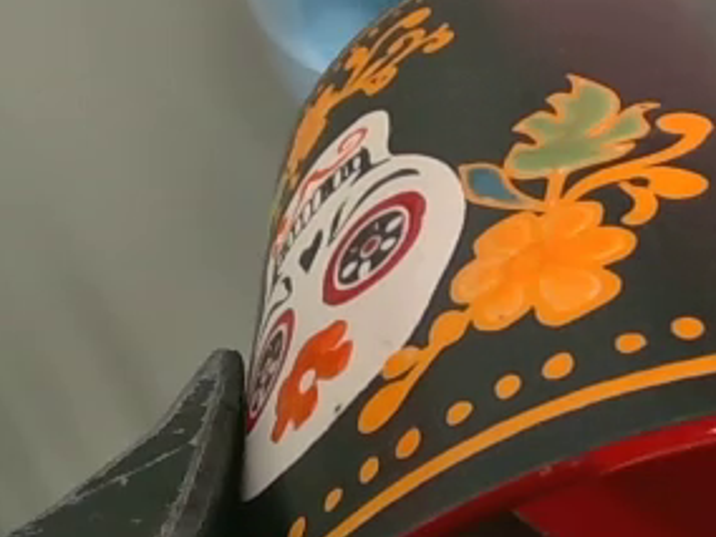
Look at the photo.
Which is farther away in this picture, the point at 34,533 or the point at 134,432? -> The point at 134,432
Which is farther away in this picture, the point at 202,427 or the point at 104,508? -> The point at 202,427
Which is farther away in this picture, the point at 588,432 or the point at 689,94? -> The point at 689,94
